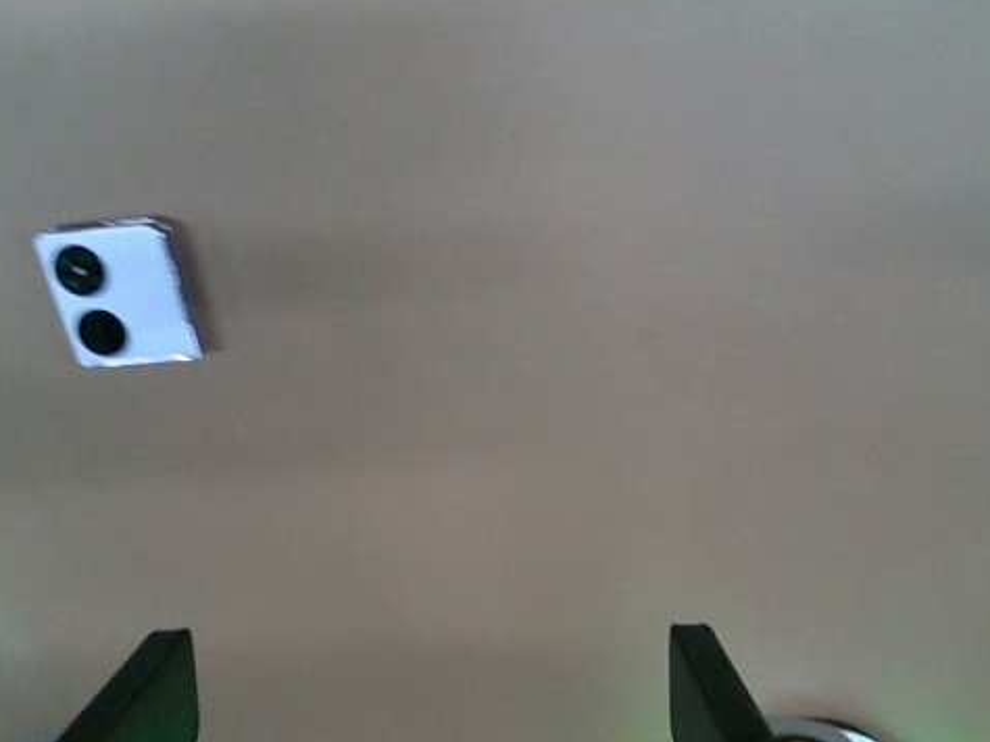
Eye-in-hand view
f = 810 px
Q1. In tool terms, how much left/right and up/down until the tool tip points at the phone? Answer in a sentence.
A1. That's 193 mm to the left and 55 mm up.

Q2. Looking at this photo, what's the depth of the phone? Tell me briefly.
A2. About 452 mm from the camera.

